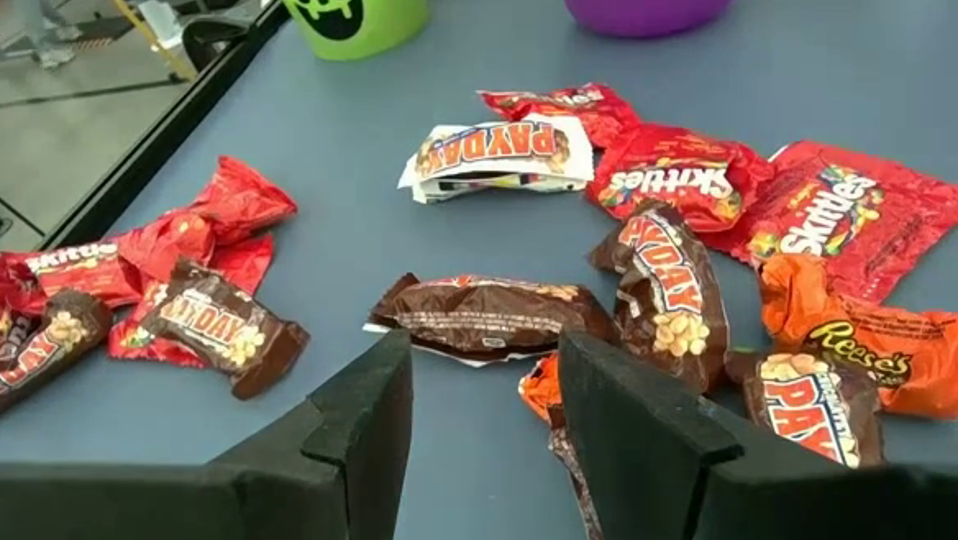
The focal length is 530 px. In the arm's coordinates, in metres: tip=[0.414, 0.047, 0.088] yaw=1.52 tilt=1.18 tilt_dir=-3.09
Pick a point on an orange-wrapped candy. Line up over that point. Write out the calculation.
Orange-wrapped candy: pixel (889, 340)
Where the gripper would land: (534, 531)
Gap right in the image ≈ 0.120 m
Gap up in the image ≈ 0.041 m
Image right, in the arm's axes = (cos(yaw), sin(yaw)) = (cos(1.52), sin(1.52)) = (0.051, 0.999)
Image up, in the arm's axes = (-sin(yaw), cos(yaw)) = (-0.999, 0.051)
Move = gap right × image right + gap up × image up = 0.120 × (0.051, 0.999) + 0.041 × (-0.999, 0.051) = (-0.035, 0.122) m
Goal = tip + move = (0.414, 0.047) + (-0.035, 0.122) = (0.379, 0.169) m
Length of the move = √((-0.035)² + 0.122²) = 0.127 m
Lined up to begin with (within 0.02 m)? 0.127 ≥ 0.02, so no
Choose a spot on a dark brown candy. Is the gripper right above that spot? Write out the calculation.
Dark brown candy: pixel (671, 320)
Where the gripper would land: (534, 531)
Gap right in the image ≈ 0.056 m
Gap up in the image ≈ 0.050 m
Image right, in the arm's axes = (cos(yaw), sin(yaw)) = (cos(1.52), sin(1.52)) = (0.051, 0.999)
Image up, in the arm's axes = (-sin(yaw), cos(yaw)) = (-0.999, 0.051)
Move = gap right × image right + gap up × image up = 0.056 × (0.051, 0.999) + 0.050 × (-0.999, 0.051) = (-0.047, 0.058) m
Goal = tip + move = (0.414, 0.047) + (-0.047, 0.058) = (0.367, 0.105) m
Length of the move = √((-0.047)² + 0.058²) = 0.075 m
Lined up (within 0.02 m)? 0.075 ≥ 0.02, so no
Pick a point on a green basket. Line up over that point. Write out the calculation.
Green basket: pixel (358, 9)
Where the gripper would land: (534, 531)
Gap right in the image ≈ -0.081 m
Gap up in the image ≈ 0.370 m
Image right, in the arm's axes = (cos(yaw), sin(yaw)) = (cos(1.52), sin(1.52)) = (0.051, 0.999)
Image up, in the arm's axes = (-sin(yaw), cos(yaw)) = (-0.999, 0.051)
Move = gap right × image right + gap up × image up = -0.081 × (0.051, 0.999) + 0.370 × (-0.999, 0.051) = (-0.374, -0.062) m
Goal = tip + move = (0.414, 0.047) + (-0.374, -0.062) = (0.040, -0.015) m
Length of the move = √((-0.374)² + (-0.062)²) = 0.379 m
Lined up to begin with (within 0.02 m)? 0.379 ≥ 0.02, so no
